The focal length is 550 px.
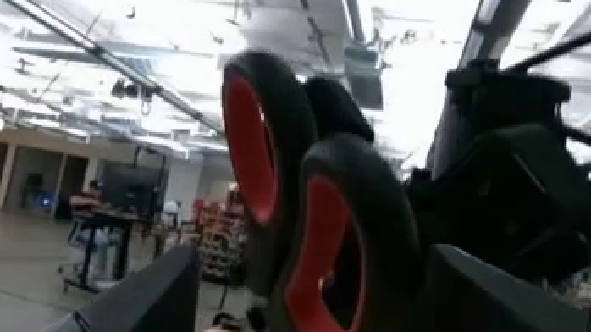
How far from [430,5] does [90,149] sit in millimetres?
3679

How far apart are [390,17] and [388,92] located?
108.6 cm

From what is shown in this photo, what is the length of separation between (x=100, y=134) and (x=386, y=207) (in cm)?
598.2

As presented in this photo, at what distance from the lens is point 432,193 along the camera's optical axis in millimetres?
244

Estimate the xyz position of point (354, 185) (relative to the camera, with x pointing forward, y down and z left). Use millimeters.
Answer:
(107, 4, -11)

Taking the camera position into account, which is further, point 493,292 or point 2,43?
point 2,43

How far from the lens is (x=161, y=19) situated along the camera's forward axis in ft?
16.522

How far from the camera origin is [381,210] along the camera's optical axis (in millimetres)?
104

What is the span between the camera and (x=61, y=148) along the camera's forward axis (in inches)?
222.81

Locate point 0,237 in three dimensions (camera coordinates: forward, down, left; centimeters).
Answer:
(544.2, 73.6, 300.8)

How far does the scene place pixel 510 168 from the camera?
0.760 ft

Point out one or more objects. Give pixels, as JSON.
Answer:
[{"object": "scissors", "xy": [312, 236]}]

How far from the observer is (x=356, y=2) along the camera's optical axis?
3.818 metres

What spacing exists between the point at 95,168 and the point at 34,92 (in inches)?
38.43

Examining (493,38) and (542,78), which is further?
(493,38)

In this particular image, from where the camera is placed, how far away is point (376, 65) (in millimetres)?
4777

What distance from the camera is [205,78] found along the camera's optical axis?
577.2 cm

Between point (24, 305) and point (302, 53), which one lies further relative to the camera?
point (302, 53)
